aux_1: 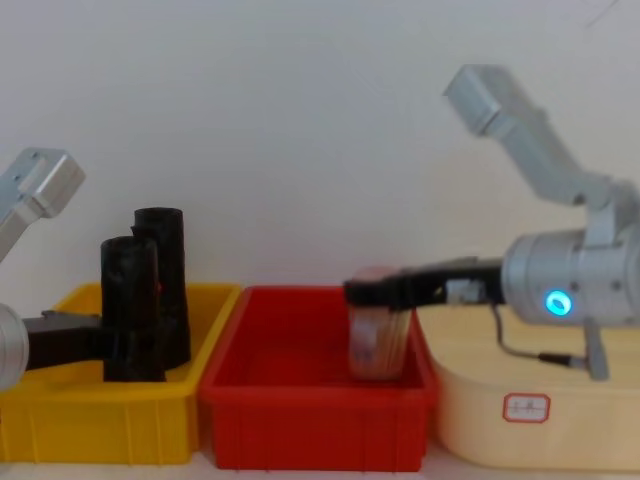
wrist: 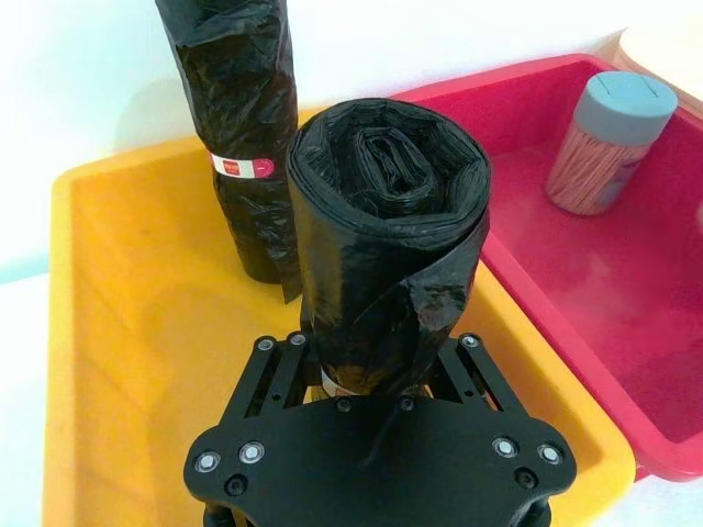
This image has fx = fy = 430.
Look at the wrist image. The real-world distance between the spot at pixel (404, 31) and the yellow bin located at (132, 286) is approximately 0.233 meters.
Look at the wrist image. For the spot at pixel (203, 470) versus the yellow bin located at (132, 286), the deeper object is the yellow bin located at (132, 286).
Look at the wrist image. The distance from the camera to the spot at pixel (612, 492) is 0.126 meters.
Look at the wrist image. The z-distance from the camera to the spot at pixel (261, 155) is 0.201 meters.
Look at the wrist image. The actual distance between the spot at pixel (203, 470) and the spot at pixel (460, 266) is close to 0.073 meters.
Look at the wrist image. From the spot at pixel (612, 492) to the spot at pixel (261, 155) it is 0.183 meters.
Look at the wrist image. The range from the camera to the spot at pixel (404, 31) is 0.270 meters.
